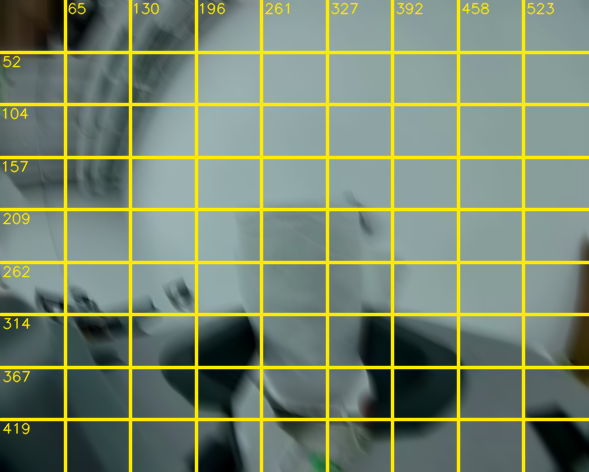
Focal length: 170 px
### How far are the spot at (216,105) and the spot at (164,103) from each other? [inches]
About 28.4 inches

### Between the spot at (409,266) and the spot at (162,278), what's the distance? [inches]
About 72.7 inches

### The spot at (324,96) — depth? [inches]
About 17.6 inches

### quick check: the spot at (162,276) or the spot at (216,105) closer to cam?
The spot at (216,105)

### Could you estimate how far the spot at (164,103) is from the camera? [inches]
About 35.7 inches

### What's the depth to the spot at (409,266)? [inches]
About 18.0 inches

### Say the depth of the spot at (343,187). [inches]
About 19.5 inches

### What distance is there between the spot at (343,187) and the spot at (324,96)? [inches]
About 12.1 inches

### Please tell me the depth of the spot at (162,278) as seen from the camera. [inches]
About 54.7 inches

